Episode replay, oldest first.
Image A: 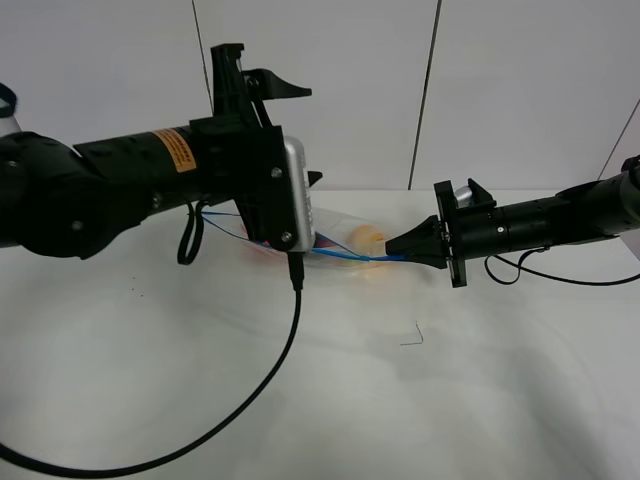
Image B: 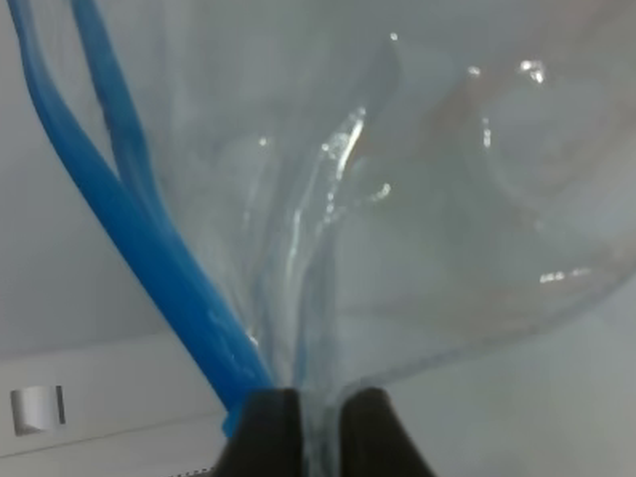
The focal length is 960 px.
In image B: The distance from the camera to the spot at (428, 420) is forty-one centimetres.
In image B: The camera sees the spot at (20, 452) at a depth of one hundred fifty-two centimetres.
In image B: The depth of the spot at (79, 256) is ninety-one centimetres.
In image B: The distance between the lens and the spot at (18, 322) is ninety-four centimetres.
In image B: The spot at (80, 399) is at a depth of one hundred fifty-three centimetres.
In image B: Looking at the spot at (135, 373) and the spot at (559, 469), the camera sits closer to the spot at (559, 469).
